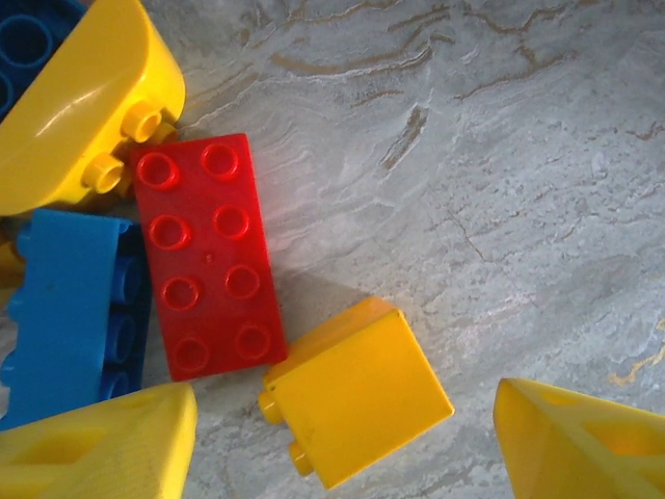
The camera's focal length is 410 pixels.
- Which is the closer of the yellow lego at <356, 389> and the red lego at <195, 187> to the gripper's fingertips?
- The yellow lego
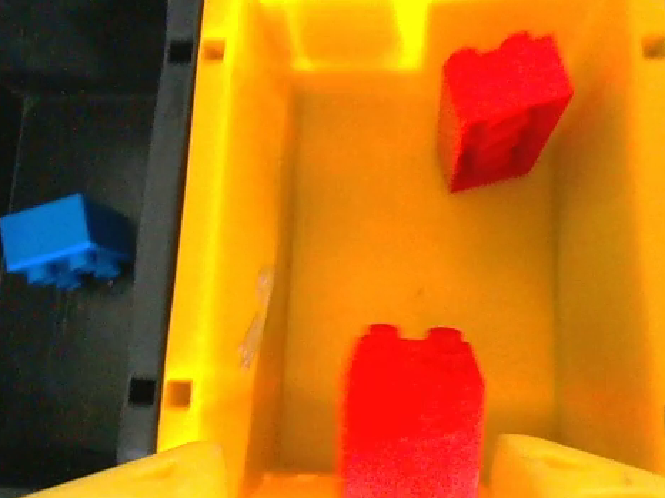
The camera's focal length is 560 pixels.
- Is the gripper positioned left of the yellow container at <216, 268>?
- No
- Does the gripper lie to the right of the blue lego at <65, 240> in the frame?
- Yes
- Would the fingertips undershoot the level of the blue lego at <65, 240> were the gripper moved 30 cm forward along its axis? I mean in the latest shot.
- No
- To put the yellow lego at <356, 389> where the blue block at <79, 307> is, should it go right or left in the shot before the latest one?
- Left
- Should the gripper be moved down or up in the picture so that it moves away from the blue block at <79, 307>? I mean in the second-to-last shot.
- Down
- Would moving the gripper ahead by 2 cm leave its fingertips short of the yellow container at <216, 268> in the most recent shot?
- Yes
